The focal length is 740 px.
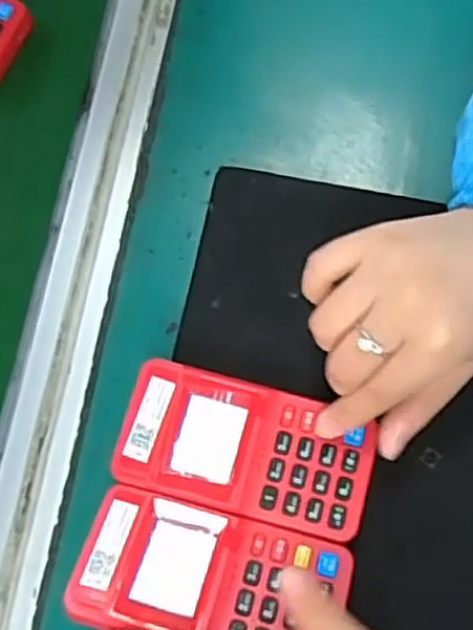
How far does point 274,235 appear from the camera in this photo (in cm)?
40.4

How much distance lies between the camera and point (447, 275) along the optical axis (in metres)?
0.31

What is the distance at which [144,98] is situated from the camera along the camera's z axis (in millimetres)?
447

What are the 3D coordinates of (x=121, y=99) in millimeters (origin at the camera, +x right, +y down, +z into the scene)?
(-70, -132, 449)

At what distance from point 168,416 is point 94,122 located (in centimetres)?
18.9

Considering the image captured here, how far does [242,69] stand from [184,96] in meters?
0.04

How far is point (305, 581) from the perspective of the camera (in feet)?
1.07

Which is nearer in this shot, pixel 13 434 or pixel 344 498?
pixel 344 498

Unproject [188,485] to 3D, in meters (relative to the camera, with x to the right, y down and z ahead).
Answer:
(-0.022, 0.081, 0.363)

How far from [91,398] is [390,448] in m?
0.17

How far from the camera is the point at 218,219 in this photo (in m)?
0.41

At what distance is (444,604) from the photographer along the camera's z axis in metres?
0.36

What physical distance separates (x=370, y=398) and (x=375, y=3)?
263mm

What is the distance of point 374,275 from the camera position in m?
0.32

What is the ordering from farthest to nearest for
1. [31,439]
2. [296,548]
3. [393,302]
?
1. [31,439]
2. [296,548]
3. [393,302]

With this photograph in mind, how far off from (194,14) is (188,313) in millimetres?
195

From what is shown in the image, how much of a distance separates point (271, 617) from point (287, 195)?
0.704 feet

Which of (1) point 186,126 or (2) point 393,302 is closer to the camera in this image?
(2) point 393,302

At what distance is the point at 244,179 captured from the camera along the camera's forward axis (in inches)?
16.39

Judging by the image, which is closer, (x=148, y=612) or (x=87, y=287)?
(x=148, y=612)

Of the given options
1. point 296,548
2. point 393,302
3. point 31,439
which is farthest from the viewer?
point 31,439

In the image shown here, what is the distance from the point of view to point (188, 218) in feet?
1.39

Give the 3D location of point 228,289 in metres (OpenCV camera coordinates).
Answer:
(-0.004, -0.014, 0.403)
